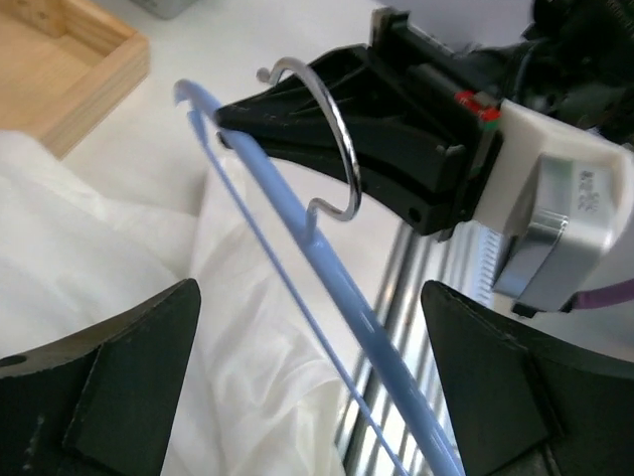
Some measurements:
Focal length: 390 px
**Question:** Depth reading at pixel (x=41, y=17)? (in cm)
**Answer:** 43 cm

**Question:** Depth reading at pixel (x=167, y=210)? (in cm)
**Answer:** 39 cm

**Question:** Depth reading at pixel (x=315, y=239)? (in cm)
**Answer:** 16 cm

